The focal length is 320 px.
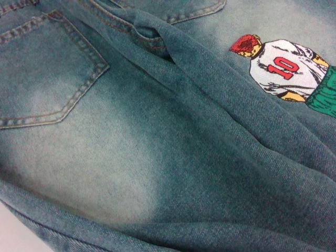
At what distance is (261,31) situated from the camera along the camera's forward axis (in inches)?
12.68

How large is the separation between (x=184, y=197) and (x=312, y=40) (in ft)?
0.652

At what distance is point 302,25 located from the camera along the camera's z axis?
1.051 feet

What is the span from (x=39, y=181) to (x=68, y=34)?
0.159m

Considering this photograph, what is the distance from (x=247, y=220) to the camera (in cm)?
22.4

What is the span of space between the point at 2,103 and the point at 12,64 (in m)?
0.046

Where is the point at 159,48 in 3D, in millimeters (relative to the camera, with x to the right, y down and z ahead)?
(-11, -71, 290)

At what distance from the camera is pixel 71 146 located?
269 mm

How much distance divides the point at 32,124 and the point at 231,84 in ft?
0.576

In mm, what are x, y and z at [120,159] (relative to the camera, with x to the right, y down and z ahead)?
(-42, 27, 259)

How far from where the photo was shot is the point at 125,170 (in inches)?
9.97

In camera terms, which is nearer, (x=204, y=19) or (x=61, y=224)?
(x=61, y=224)

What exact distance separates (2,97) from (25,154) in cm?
6.7

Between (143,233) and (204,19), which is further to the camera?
(204,19)

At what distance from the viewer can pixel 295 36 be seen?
0.314 m

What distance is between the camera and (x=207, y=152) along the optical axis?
9.93 inches

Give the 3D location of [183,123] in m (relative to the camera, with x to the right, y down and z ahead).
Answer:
(0.010, -0.003, 0.268)

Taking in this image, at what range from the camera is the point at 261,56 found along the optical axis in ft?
0.995

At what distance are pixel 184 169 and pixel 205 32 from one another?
15.7 centimetres

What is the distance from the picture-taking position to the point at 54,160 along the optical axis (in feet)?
0.866
